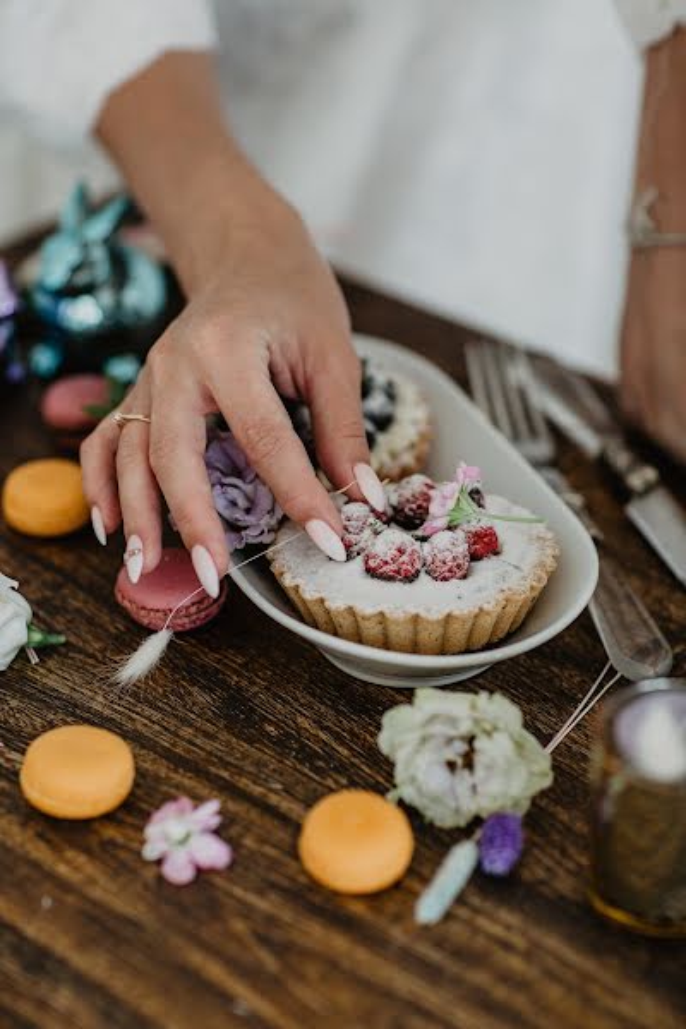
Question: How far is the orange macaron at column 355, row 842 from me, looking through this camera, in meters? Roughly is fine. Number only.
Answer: 0.62

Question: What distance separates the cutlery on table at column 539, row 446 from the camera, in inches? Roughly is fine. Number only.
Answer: 34

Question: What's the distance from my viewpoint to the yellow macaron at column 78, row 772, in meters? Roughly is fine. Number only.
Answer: 0.64

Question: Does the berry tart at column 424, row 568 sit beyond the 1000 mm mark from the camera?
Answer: No

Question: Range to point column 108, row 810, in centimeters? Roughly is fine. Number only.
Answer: 65

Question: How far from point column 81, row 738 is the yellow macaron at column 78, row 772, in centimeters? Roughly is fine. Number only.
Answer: 2

